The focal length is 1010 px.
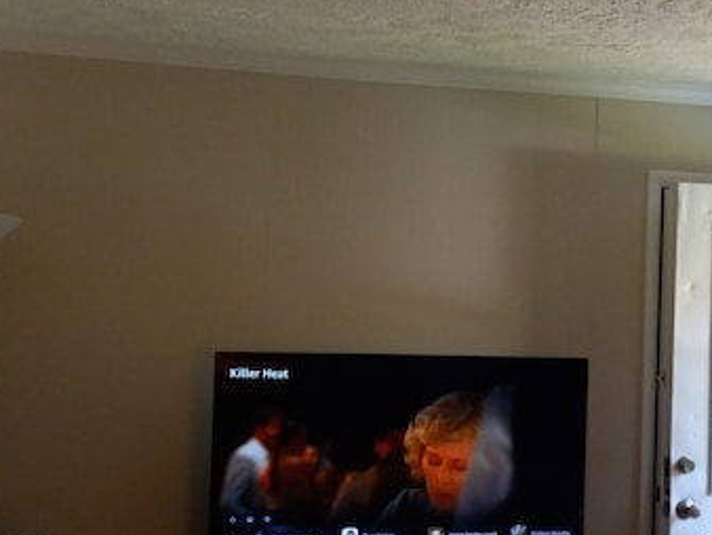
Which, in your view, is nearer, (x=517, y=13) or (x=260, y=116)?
(x=517, y=13)

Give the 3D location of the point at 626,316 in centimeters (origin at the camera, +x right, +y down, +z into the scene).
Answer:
(101, 19, 380)

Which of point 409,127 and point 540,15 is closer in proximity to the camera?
point 540,15

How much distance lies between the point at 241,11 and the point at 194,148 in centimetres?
63

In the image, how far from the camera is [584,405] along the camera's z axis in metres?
3.45

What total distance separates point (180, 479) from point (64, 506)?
385mm

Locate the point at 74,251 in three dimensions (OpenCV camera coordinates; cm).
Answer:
(-92, -5, 328)

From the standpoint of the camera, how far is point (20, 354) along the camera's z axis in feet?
10.6

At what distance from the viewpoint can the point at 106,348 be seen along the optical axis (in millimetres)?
3296

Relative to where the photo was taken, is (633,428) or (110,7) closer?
(110,7)

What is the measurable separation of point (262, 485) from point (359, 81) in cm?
144

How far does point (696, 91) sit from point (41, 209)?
2415 mm

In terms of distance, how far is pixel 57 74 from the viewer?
327 cm

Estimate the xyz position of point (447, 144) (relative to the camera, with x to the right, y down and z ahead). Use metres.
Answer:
(0.33, -0.44, 3.65)

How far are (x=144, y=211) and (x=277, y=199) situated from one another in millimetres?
455

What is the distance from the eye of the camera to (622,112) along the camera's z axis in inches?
150

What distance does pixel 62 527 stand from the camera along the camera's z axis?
3.25 metres

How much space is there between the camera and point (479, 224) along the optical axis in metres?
3.68

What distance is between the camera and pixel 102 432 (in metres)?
3.28

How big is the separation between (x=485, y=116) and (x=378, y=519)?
1.49m

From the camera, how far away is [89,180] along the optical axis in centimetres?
329
